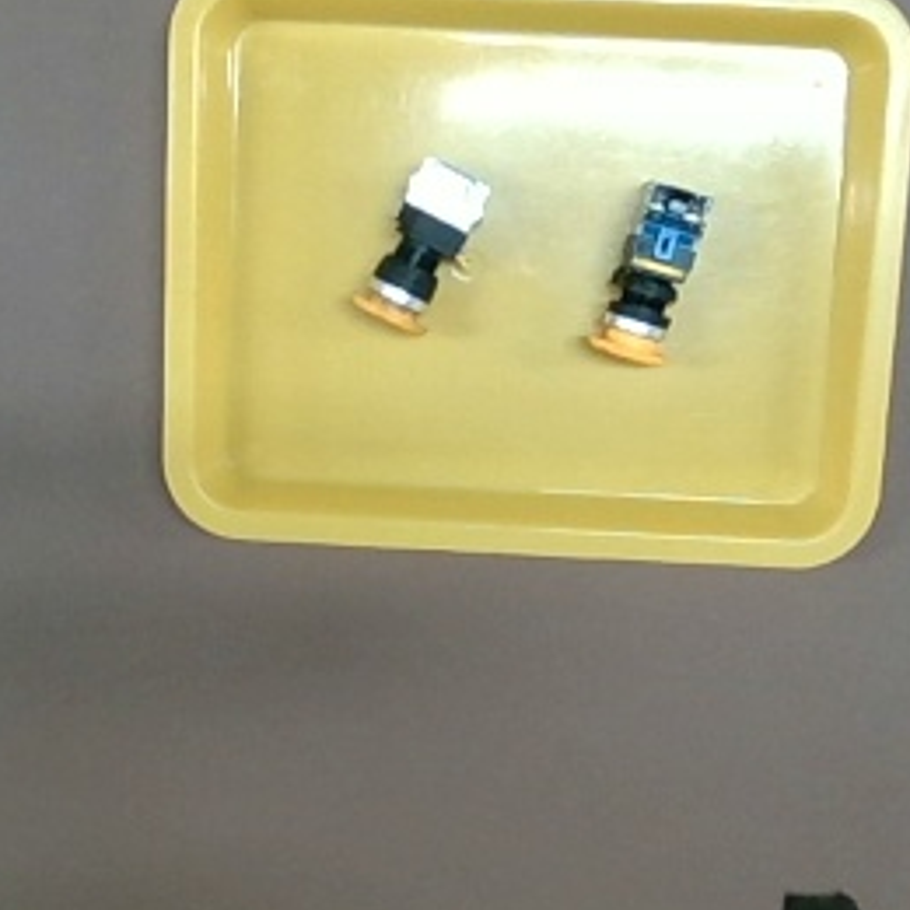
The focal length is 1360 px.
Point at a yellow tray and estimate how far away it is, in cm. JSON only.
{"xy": [572, 89], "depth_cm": 63.1}
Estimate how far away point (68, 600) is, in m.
0.68
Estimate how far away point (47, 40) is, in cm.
63.7
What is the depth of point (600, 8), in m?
0.61
